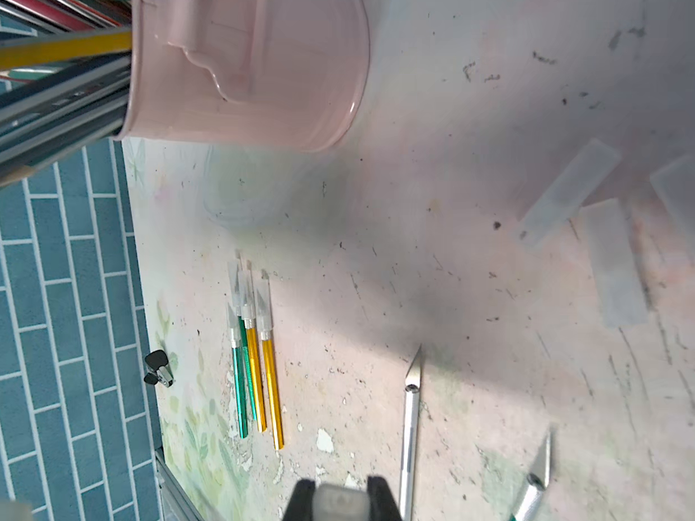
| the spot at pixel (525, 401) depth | 16.7 centimetres. |
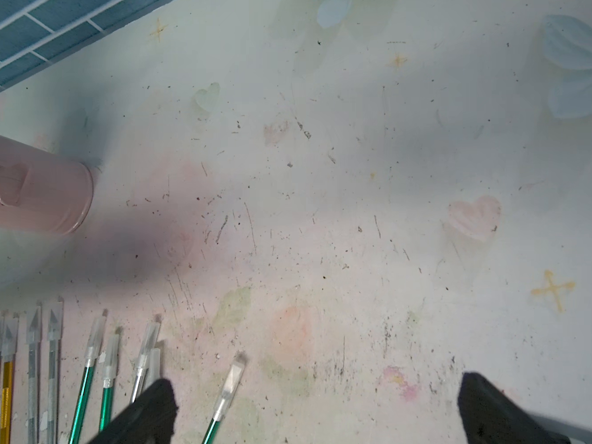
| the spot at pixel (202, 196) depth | 32.8 centimetres. |
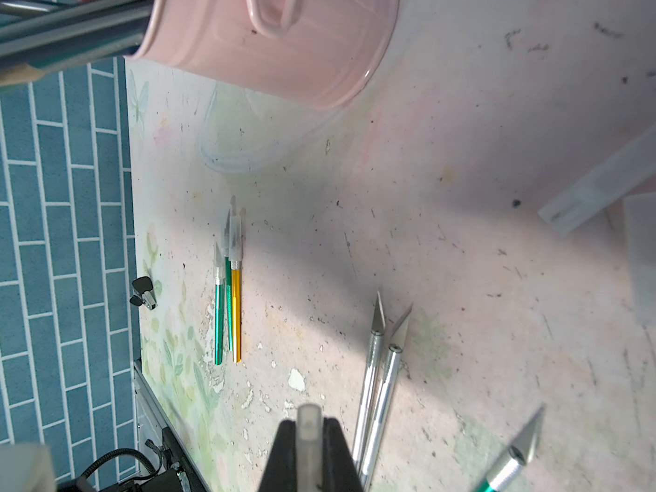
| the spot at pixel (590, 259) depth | 12.8 centimetres. |
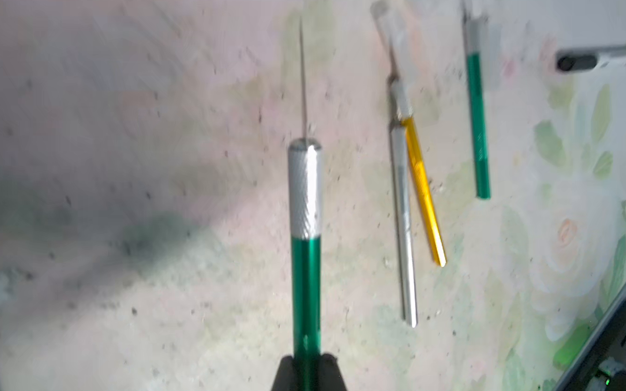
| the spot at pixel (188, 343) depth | 14.4 centimetres. |
